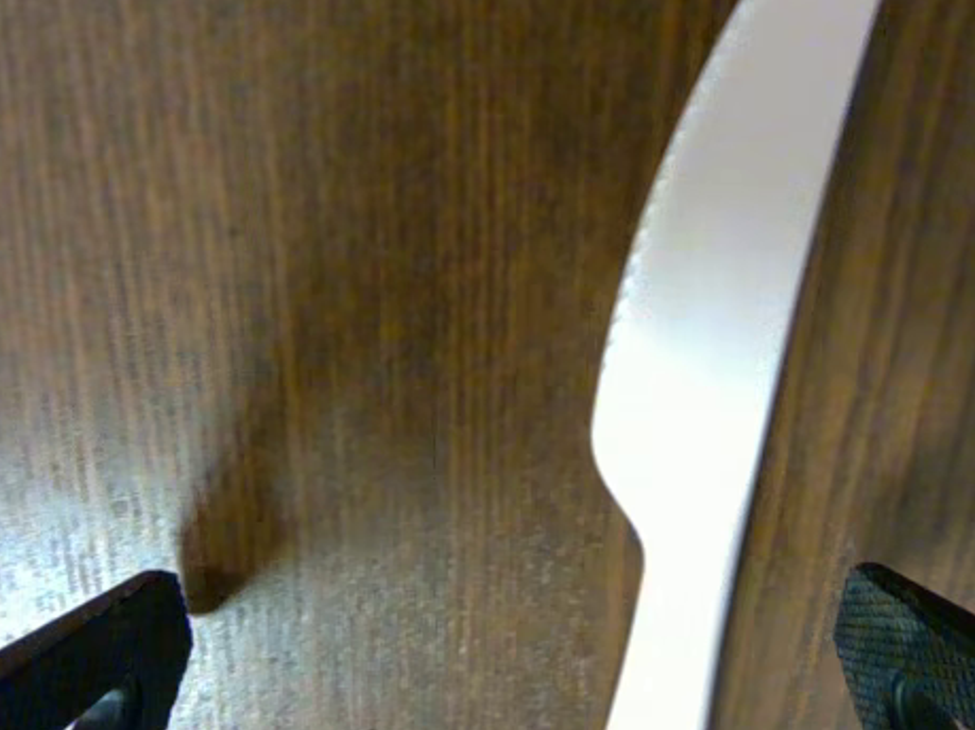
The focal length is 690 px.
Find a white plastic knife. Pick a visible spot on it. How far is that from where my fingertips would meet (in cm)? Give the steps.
Where the fingertips would meet: at (510, 605), depth: about 9.5 cm
White plastic knife: at (731, 213), depth: about 8.7 cm
Ahead = object depth - fingertip depth = 8.7 - 9.5 = -0.8 cm
Right of the fingertips: about 2.8 cm
Down from the fingertips: about -5.2 cm
Total distance = sqrt(ahead^2 + right^2 + down^2) = sqrt((-0.8)^2 + 2.8^2 + (-5.2)^2) = 6.0 cm
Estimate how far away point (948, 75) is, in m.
0.083
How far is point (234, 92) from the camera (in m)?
0.080
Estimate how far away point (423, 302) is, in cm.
8.9
